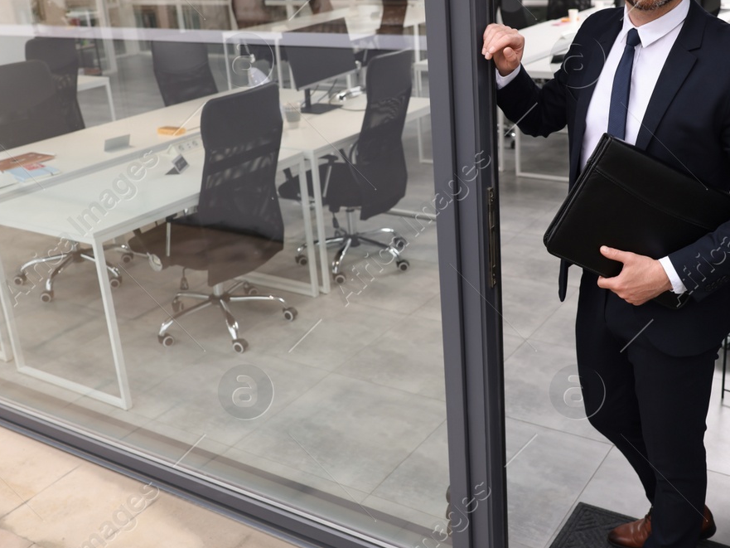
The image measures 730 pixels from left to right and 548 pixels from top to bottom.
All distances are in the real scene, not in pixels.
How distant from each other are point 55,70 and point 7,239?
674mm

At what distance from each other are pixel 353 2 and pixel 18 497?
1913 millimetres

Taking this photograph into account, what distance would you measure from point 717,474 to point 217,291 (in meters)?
1.58

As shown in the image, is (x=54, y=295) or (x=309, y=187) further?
(x=54, y=295)

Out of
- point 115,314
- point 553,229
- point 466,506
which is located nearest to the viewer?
point 553,229

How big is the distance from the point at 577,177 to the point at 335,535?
1241mm

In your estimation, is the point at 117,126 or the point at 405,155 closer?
the point at 405,155

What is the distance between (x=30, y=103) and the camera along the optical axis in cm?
278

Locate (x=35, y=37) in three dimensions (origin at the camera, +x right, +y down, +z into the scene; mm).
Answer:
(-967, -696, 2672)

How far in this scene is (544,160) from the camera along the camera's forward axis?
5937 mm

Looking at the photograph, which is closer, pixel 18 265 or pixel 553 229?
pixel 553 229

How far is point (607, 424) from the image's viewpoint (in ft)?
7.15

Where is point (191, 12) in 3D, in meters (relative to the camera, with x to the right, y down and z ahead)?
(-0.44, -0.66, 2.27)

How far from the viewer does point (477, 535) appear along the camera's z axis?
7.40ft

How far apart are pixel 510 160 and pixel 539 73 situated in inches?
35.3

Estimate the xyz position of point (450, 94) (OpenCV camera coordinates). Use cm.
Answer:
(18, -37, 184)

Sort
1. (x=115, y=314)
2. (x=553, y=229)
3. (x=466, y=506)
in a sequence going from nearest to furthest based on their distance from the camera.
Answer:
(x=553, y=229), (x=466, y=506), (x=115, y=314)

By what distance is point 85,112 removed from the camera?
263cm

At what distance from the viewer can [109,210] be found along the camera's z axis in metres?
2.71

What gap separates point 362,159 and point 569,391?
4.74ft

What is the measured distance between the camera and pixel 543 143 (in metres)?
6.34

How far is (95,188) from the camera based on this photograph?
272 cm

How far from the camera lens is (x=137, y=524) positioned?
9.03 feet
